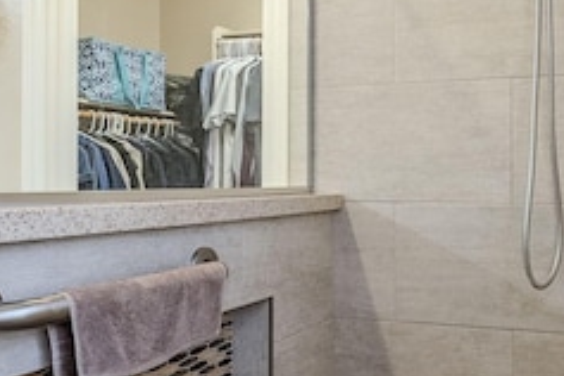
1. In this picture, how far from the camera is the shower hose? (Unit: centimeters)
approx. 141.7 cm
2. I want to know how far the gray hand towel at (134, 324) is from the camera. (Unit: centimeters)
approx. 96.6 cm
